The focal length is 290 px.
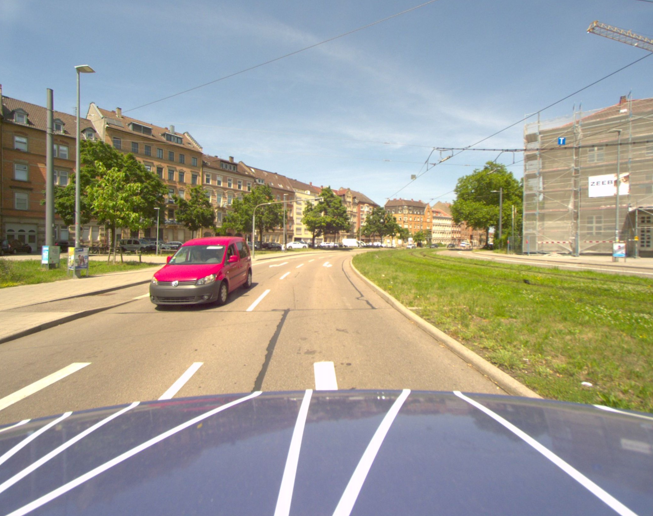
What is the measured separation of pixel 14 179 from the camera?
3276 cm

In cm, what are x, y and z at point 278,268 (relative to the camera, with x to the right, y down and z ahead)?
(-319, 68, 1877)

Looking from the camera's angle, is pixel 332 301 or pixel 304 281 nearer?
pixel 332 301

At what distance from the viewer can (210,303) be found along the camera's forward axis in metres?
6.69

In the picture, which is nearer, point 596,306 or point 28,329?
point 28,329

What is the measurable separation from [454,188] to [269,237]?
137ft

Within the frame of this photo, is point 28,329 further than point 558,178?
No

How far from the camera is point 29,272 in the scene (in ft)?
43.3

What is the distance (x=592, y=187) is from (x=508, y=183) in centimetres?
2809

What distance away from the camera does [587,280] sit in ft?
40.9

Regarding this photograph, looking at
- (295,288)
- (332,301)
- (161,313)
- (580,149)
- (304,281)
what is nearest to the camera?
(161,313)

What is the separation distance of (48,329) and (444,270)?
16.2m

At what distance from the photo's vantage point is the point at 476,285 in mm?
9591

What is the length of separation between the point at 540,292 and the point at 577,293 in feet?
2.86

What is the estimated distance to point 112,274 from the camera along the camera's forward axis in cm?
1360

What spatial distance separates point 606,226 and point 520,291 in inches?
1104

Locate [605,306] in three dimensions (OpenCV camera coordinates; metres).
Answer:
(6.60, 1.13, 7.34)

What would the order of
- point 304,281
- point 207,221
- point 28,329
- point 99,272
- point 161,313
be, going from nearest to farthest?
point 28,329
point 161,313
point 304,281
point 99,272
point 207,221

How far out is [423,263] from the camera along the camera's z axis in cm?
2034

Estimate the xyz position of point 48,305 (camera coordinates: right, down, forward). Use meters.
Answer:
(-7.62, 1.28, 7.46)

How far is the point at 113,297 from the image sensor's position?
9.11 m

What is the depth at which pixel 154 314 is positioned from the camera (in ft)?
22.8

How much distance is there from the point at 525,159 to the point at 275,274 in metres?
29.6
